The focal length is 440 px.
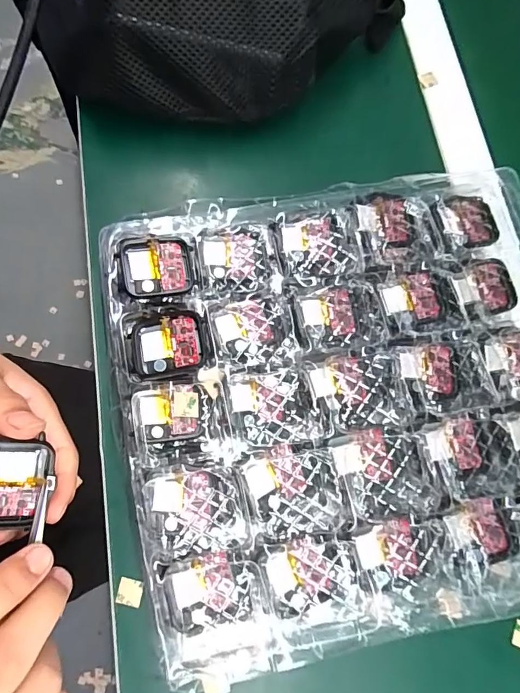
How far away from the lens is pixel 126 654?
0.835ft

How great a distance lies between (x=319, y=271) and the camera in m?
0.294

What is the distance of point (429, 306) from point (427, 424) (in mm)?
81

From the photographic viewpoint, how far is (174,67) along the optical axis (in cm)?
31.2

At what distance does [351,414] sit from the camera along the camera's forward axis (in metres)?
0.265

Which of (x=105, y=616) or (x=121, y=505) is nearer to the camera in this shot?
(x=121, y=505)

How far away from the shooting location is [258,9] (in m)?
0.312

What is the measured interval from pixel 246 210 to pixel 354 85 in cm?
17.8

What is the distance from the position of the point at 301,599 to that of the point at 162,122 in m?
0.351

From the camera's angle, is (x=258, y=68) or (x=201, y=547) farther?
(x=258, y=68)

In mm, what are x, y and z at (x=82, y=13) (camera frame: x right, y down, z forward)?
(-130, -239, 303)

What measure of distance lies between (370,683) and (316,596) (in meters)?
0.092

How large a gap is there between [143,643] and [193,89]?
385 millimetres

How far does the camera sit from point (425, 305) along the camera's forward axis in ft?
1.015

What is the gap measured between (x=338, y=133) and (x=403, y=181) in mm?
84

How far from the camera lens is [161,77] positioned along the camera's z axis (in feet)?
1.044

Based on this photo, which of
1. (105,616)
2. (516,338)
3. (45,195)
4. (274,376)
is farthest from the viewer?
(45,195)

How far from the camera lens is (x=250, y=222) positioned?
0.293m

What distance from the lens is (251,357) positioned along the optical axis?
26.9 centimetres

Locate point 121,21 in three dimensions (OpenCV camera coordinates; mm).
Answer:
(-96, -218, 287)

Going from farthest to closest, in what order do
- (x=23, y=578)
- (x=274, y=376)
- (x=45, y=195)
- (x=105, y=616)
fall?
(x=45, y=195), (x=105, y=616), (x=274, y=376), (x=23, y=578)

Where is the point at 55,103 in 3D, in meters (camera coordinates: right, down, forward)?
(-0.564, -0.657, 1.119)

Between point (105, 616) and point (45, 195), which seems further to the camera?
point (45, 195)
